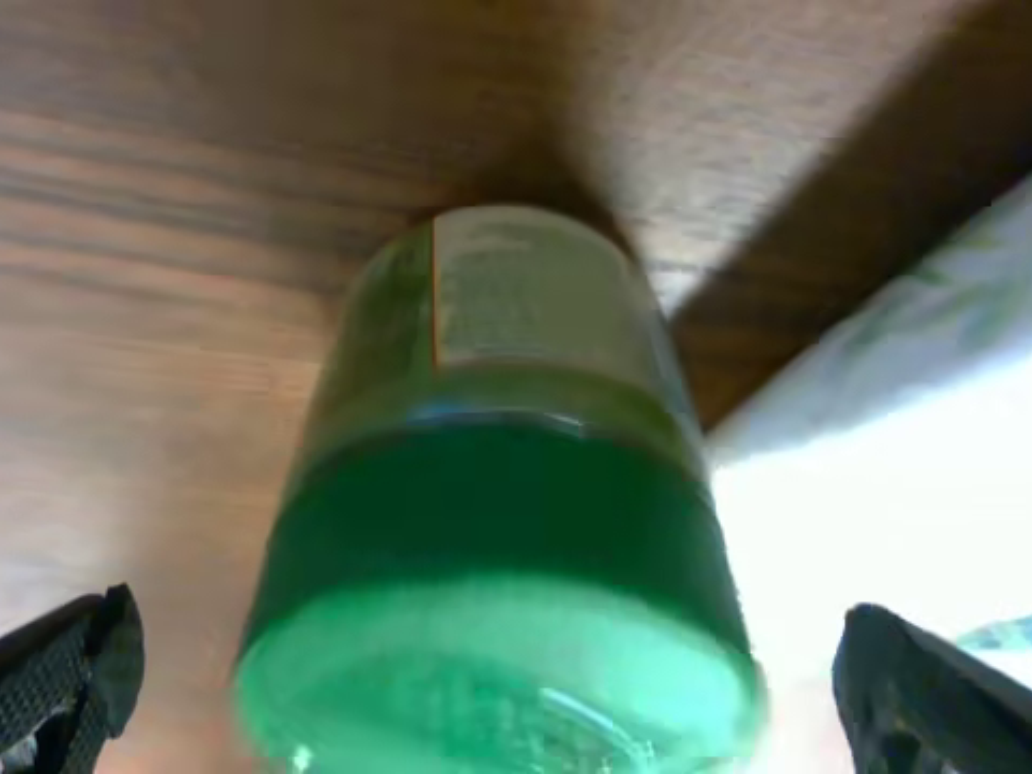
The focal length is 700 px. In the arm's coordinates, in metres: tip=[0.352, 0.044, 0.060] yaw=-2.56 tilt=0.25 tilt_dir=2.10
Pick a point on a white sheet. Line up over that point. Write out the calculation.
White sheet: at (951, 431)
Spot straight below the gripper: (467, 640)
Error right in the picture ≈ 0.077 m
Error up in the picture ≈ 0.010 m
Picture right, in the arm's axes = (cos(yaw), sin(yaw)) = (cos(-2.56), sin(-2.56)) = (-0.836, -0.549)
Picture up, in the arm's axes = (-sin(yaw), cos(yaw)) = (0.549, -0.836)
Move = error right · picture right + error up · picture up = 0.077 · (-0.836, -0.549) + 0.010 · (0.549, -0.836) = (-0.059, -0.051) m
Goal = tip + move = (0.352, 0.044) + (-0.059, -0.051) = (0.293, -0.007) m
Distance to move = √((-0.059)² + (-0.051)²) = 0.078 m
Lined up before the move (within 0.02 m)? 0.078 ≥ 0.02, so no
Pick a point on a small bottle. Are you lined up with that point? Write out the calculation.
Small bottle: at (508, 431)
Spot straight below the gripper: (467, 640)
Error right in the picture ≈ 0.004 m
Error up in the picture ≈ 0.032 m
Picture right, in the arm's axes = (cos(yaw), sin(yaw)) = (cos(-2.56), sin(-2.56)) = (-0.836, -0.549)
Picture up, in the arm's axes = (-sin(yaw), cos(yaw)) = (0.549, -0.836)
Move = error right · picture right + error up · picture up = 0.004 · (-0.836, -0.549) + 0.032 · (0.549, -0.836) = (0.014, -0.029) m
Goal = tip + move = (0.352, 0.044) + (0.014, -0.029) = (0.366, 0.015) m
Distance to move = √(0.014² + (-0.029)²) = 0.032 m
Lined up (within 0.02 m)? 0.032 ≥ 0.02, so no
